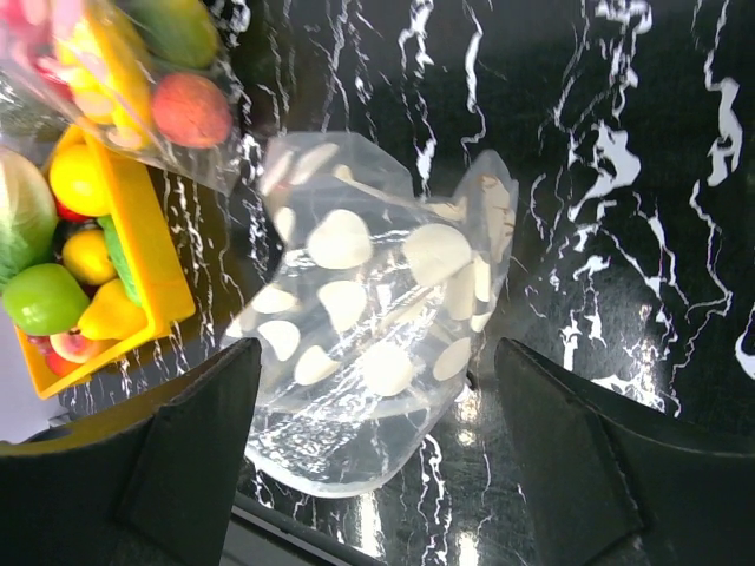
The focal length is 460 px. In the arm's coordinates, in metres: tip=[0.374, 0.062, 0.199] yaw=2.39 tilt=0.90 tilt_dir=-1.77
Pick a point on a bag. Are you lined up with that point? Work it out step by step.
Bag: at (372, 324)
Going straight down, the gripper lands at: (477, 307)
Offset right in the image ~ -0.042 m
Offset up in the image ~ -0.008 m
Image right, in the arm's axes = (cos(yaw), sin(yaw)) = (cos(2.39), sin(2.39)) = (-0.731, 0.683)
Image up, in the arm's axes = (-sin(yaw), cos(yaw)) = (-0.683, -0.731)
Move = offset right * image right + offset up * image up = -0.042 * (-0.731, 0.683) + (-0.008) * (-0.683, -0.731) = (0.036, -0.023) m
Target = tip + move = (0.374, 0.062) + (0.036, -0.023) = (0.410, 0.039) m
Distance to move = sqrt(0.036**2 + (-0.023)**2) = 0.043 m
Lined up (within 0.02 m)? 0.043 >= 0.02, so no
